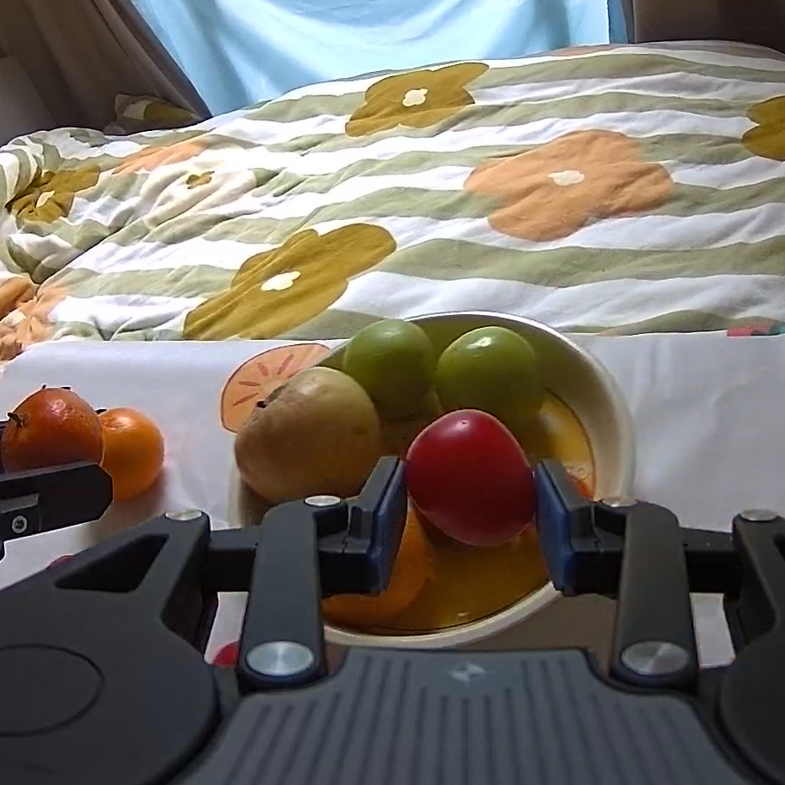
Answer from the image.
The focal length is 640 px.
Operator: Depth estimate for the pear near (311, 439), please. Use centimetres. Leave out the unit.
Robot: 27.6
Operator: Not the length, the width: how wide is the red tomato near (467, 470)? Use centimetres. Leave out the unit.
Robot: 3.2
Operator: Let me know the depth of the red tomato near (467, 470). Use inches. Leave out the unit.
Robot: 5.3
